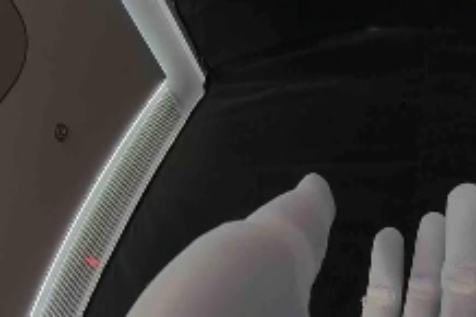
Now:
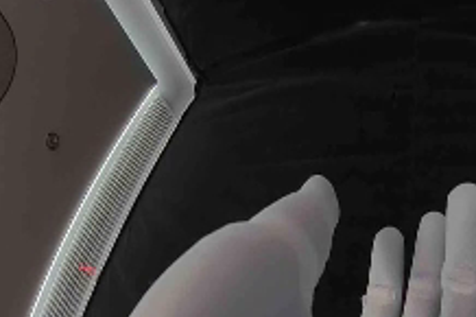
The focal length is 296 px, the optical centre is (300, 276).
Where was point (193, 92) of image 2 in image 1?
[202, 90]
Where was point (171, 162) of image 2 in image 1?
[178, 159]
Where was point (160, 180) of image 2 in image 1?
[167, 176]
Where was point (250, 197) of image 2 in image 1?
[255, 199]
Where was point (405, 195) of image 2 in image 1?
[410, 204]
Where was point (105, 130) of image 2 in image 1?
[114, 123]
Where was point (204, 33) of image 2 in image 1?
[214, 32]
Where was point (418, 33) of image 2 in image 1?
[428, 42]
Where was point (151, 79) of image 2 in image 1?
[161, 75]
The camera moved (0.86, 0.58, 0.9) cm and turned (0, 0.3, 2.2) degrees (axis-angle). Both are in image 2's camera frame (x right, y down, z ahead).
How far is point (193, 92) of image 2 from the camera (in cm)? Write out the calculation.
Same point in image 1: (202, 90)
Lens distortion: too large to triangulate
Estimated depth ≈ 151.8 cm
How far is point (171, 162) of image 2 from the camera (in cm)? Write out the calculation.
Same point in image 1: (178, 159)
Lens distortion: too large to triangulate
Estimated depth ≈ 132.3 cm
